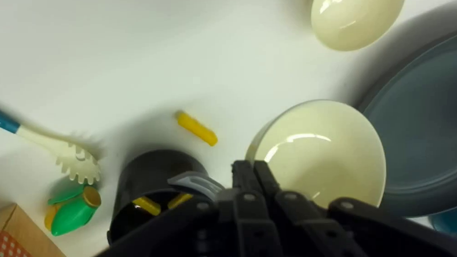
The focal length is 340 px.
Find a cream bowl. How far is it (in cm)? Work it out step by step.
Location: (322, 147)
Edge pixels: (267, 126), (386, 178)
Size in the image = √((386 - 267)² + (178 - 126)²) = 130 px
True size ≈ 7.3 cm
Depth = focal length × true size / size in the image = 340 × 7.3 / 130 = 19.1 cm
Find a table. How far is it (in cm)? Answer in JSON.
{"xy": [148, 57], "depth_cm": 32.5}
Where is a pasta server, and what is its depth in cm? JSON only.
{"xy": [39, 139], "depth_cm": 35.3}
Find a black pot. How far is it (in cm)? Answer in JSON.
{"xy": [142, 176], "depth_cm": 32.9}
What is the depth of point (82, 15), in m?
0.297
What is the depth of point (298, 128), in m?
0.176
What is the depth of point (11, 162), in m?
0.375
